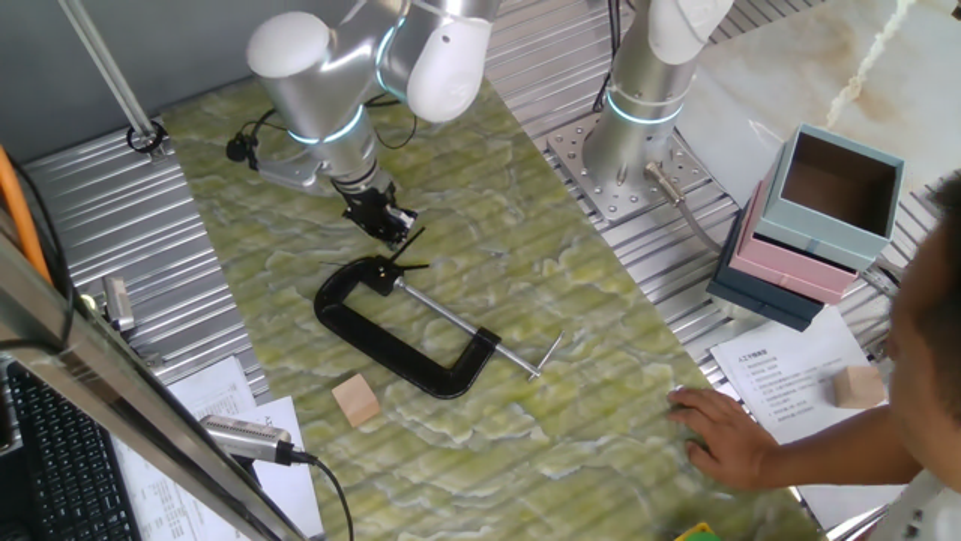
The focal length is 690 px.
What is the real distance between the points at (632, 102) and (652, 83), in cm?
5.4
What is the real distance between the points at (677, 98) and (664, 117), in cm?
3.9
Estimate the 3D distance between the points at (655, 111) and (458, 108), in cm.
42.8
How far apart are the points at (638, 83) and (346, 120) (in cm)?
46.8
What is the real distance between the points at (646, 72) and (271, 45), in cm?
56.2
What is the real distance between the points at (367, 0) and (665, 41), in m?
0.424
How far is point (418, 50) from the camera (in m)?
0.748
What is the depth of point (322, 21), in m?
0.760
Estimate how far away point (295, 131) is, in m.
0.851
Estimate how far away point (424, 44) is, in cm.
74.4
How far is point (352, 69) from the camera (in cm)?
79.0
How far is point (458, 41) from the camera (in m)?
0.740
